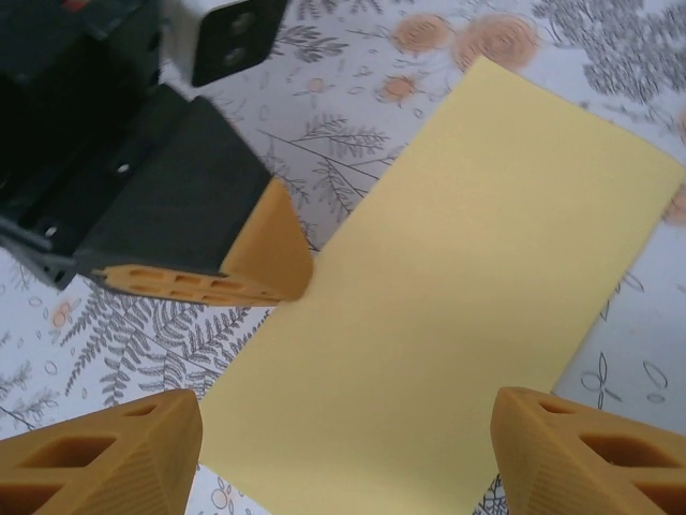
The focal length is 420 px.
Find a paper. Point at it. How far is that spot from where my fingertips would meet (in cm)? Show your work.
Where the fingertips would meet: at (346, 410), depth ≈ 9.4 cm
Paper: at (461, 280), depth ≈ 17.9 cm
Forward = object depth − fingertip depth = 17.9 − 9.4 = 8.5 cm
Right of the fingertips ≈ 4.9 cm
Down from the fingertips ≈ -2.4 cm
Straight-line distance = √(forward² + right² + down²) = √(8.5² + 4.9² + (-2.4)²) = 10.1 cm
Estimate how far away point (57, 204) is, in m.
0.111
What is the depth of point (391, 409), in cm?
17.0
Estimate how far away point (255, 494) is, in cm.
17.3
